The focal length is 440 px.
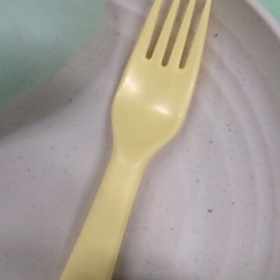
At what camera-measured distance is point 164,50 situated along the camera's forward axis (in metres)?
0.155

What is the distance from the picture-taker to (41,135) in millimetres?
158

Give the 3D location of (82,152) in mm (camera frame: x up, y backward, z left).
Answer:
(-5, -159, 21)

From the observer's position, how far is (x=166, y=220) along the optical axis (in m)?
0.159

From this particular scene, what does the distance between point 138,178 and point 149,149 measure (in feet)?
0.036

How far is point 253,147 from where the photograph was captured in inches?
6.39

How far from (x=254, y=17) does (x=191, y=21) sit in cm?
2.1

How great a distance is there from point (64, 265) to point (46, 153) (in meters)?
0.042

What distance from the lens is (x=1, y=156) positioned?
156 mm

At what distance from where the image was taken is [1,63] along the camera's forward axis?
0.137m

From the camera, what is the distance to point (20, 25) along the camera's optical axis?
0.136 meters

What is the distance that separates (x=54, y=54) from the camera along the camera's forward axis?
0.141 meters

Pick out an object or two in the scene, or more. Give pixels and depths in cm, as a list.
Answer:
- pale yellow fork (137, 160): 15.4 cm
- speckled off-white plate (244, 215): 16.2 cm

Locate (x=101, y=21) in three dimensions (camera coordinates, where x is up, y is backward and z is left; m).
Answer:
(0.043, -0.161, 0.014)
